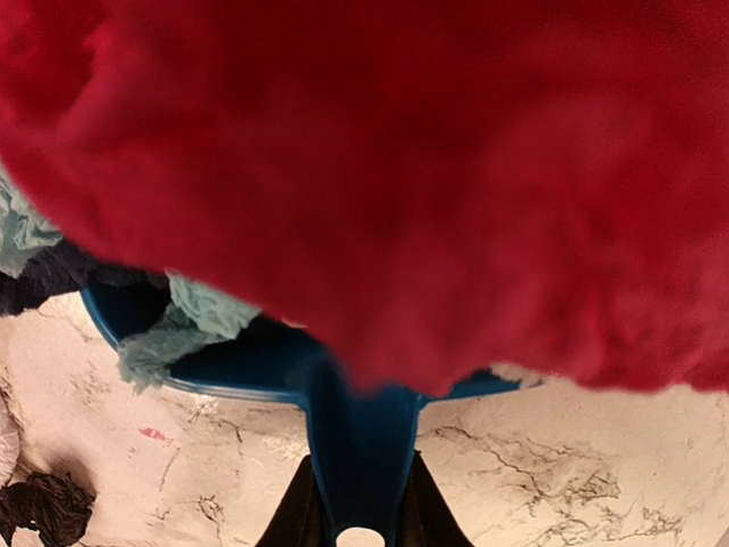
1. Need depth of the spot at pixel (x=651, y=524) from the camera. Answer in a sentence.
Relative to the camera, the spot at pixel (x=651, y=524) sits at a depth of 0.178m.
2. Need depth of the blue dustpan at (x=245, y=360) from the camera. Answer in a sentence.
Relative to the camera, the blue dustpan at (x=245, y=360) sits at a depth of 0.074m.
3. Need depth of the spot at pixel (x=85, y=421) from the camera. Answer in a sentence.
Relative to the camera, the spot at pixel (x=85, y=421) sits at a depth of 0.106m.
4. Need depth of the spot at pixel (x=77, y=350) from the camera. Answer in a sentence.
Relative to the camera, the spot at pixel (x=77, y=350) sits at a depth of 0.103m.
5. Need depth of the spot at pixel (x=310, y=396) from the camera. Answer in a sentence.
Relative to the camera, the spot at pixel (x=310, y=396) sits at a depth of 0.070m.
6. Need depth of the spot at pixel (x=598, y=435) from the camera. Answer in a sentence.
Relative to the camera, the spot at pixel (x=598, y=435) sits at a depth of 0.150m.
